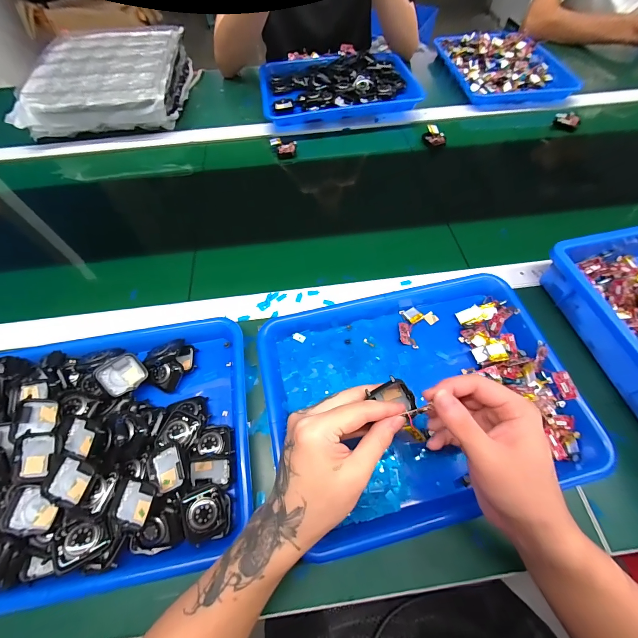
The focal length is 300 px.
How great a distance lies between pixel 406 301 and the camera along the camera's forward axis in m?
0.413

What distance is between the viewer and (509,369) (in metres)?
0.345

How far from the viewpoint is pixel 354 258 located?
177.7cm

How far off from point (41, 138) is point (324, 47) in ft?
2.189

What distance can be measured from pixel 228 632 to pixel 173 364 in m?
0.244

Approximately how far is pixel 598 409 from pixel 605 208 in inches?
48.53

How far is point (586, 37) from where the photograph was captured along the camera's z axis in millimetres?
742

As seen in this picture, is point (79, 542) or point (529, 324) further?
point (529, 324)

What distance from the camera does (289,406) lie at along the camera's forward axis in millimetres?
348

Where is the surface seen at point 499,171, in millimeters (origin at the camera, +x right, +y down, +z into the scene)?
(864, -701, 1436)

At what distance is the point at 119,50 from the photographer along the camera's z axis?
641 millimetres

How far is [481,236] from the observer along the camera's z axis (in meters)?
1.710

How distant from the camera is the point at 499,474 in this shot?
0.212 metres

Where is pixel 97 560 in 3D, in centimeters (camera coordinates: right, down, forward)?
(-19.1, 21.0, 26.7)

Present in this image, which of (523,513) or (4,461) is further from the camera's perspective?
(4,461)

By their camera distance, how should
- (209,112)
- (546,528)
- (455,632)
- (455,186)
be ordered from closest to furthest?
1. (546,528)
2. (455,632)
3. (209,112)
4. (455,186)

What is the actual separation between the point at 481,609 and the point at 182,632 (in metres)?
0.410

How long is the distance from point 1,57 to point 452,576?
218.6 cm

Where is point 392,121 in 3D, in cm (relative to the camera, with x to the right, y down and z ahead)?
(15.8, -42.1, 64.8)

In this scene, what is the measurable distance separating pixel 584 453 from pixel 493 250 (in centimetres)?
164.5

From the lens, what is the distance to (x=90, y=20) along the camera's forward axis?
1323 millimetres

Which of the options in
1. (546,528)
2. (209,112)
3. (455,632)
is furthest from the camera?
(209,112)

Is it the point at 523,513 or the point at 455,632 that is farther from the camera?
the point at 455,632
